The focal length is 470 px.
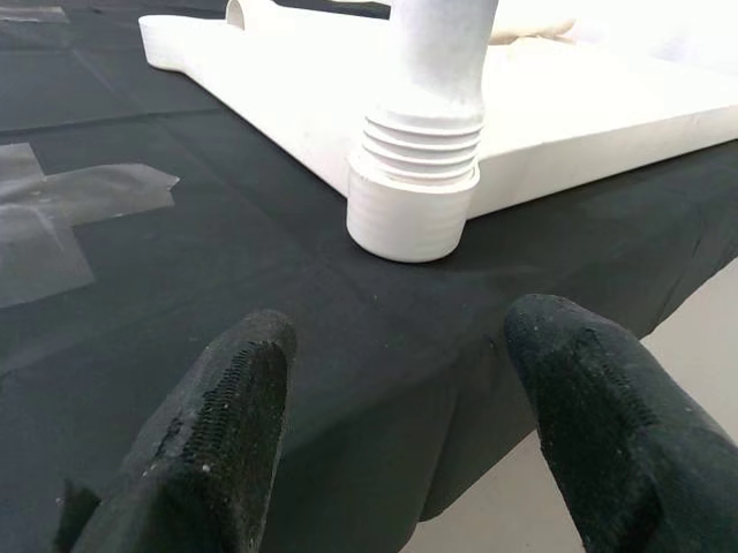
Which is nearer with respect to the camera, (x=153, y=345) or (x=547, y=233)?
(x=153, y=345)

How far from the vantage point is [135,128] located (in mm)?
303

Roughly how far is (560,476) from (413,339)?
0.097 metres

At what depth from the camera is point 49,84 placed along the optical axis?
0.350 metres

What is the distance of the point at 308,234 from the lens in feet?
0.744

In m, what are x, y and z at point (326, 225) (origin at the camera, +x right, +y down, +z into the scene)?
(-0.024, -0.026, 0.236)

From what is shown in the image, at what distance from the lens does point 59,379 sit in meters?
0.139

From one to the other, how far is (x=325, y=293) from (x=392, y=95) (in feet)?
0.264

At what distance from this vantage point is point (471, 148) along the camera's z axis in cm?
18.5

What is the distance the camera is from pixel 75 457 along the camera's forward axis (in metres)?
0.119

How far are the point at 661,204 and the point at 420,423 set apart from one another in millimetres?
244

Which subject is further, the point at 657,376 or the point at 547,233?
the point at 547,233

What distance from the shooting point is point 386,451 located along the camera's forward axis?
0.521 feet

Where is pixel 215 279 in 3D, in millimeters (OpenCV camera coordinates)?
(-65, 1, 189)

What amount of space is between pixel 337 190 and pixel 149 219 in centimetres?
9.8

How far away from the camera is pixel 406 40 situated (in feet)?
0.530

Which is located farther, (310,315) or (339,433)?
(310,315)

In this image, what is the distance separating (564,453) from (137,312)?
5.87 inches

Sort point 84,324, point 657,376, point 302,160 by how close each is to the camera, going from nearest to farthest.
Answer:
point 657,376 < point 84,324 < point 302,160

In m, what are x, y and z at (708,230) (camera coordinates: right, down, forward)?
(0.241, -0.033, 0.333)

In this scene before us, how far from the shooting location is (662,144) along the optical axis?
342 mm

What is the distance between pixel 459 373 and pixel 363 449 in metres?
0.045

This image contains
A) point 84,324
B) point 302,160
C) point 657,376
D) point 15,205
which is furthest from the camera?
point 302,160
